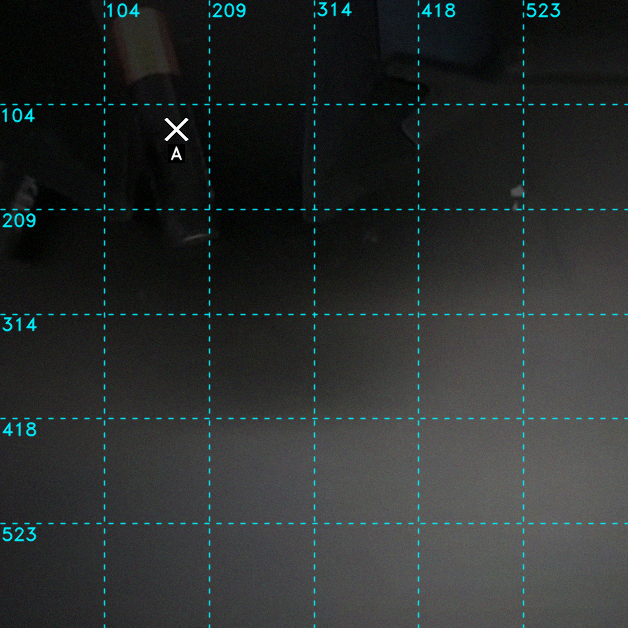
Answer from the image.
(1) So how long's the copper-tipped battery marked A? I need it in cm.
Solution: 4.3
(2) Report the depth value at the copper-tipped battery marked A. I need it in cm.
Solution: 10.5
